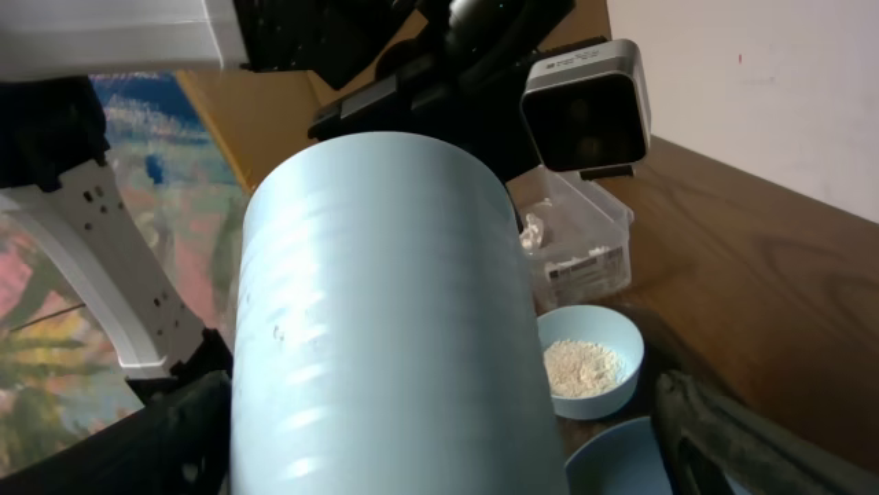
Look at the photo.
1. whats the distance to the light blue cup at pixel (587,323) from the gripper fingers
Roughly 16.0in.
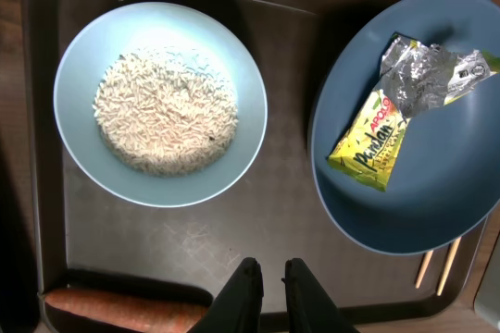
2. whats the distance to the dark blue plate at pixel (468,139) from the gripper fingers
Roughly 10.6in.
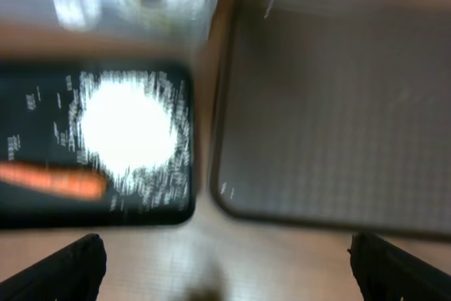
3. whats the distance to the carrot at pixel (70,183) from the gripper fingers
Roughly 10.6in.
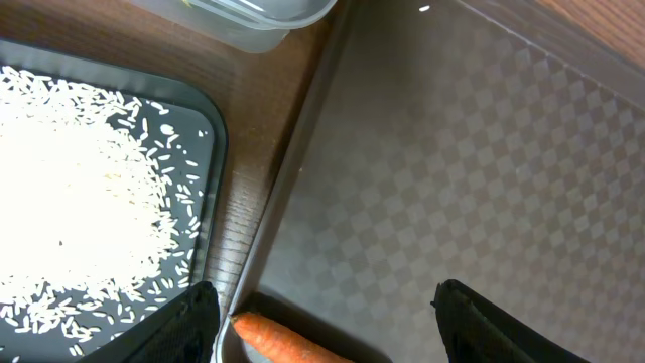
4. whats the distance to the carrot from the gripper fingers
Roughly 4.4in.
